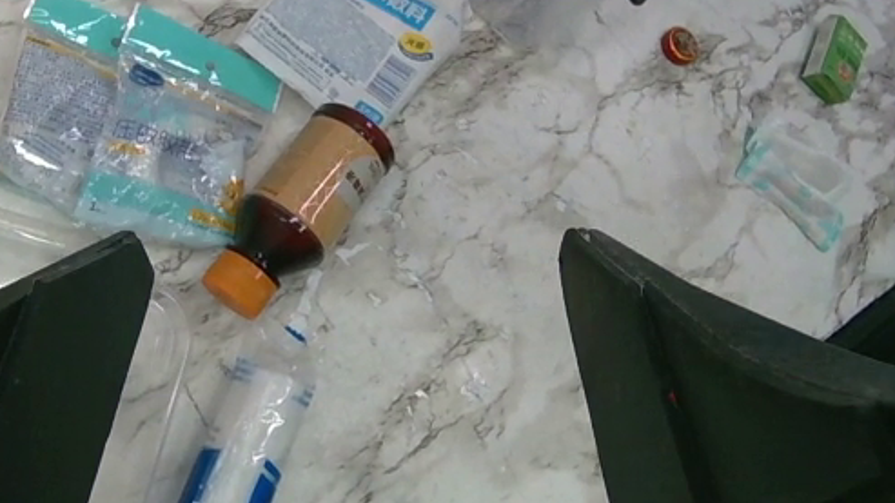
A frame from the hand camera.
### If the brown bottle at (302, 206) were knocked straight sideways toward the closer of the photo's left and right edges, which edge would it head for, right or left?
A: left
B: right
A

### A person stands in front of the camera, facing it. Which of their hands, right or left, is nearer to the brown bottle at (302, 206)?
A: left
B: right
B

